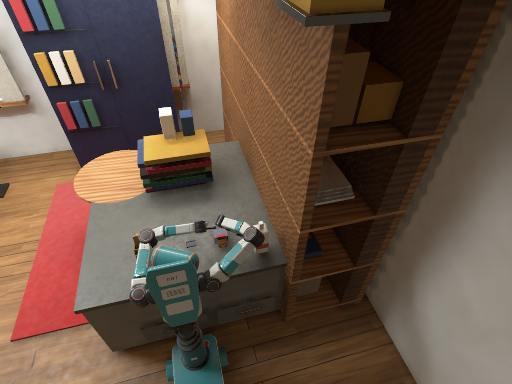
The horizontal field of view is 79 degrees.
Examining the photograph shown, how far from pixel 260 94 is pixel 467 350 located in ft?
6.470

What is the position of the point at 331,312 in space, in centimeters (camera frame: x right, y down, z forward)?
(64.5, 103.0, 265.2)

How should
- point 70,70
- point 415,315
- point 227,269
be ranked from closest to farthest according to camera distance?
point 227,269 < point 415,315 < point 70,70

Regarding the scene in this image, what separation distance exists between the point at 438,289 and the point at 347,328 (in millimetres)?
922

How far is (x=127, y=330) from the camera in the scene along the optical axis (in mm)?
2240

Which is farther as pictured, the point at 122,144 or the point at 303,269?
the point at 122,144

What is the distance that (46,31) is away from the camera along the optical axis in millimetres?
2929

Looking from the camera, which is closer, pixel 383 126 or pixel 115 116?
pixel 383 126

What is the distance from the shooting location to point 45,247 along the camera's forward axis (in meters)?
3.076

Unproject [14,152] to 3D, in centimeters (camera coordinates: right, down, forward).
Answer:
(-322.7, -52.8, 414.6)

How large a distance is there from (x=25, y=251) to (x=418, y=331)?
3550mm

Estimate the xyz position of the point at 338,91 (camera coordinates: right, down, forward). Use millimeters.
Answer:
(372, -453, 1398)

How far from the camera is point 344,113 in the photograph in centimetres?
148.9

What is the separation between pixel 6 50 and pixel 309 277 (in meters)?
3.951

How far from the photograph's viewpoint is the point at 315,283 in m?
2.586

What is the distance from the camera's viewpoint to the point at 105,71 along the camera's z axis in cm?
329.6

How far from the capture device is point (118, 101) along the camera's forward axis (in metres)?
3.545

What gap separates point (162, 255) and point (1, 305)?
2.093m

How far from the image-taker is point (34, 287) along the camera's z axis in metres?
2.758

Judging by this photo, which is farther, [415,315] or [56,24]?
[56,24]

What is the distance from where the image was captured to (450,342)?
1.868 metres

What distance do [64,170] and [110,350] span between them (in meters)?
2.567

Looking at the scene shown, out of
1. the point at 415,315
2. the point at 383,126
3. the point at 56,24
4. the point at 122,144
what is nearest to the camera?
the point at 383,126
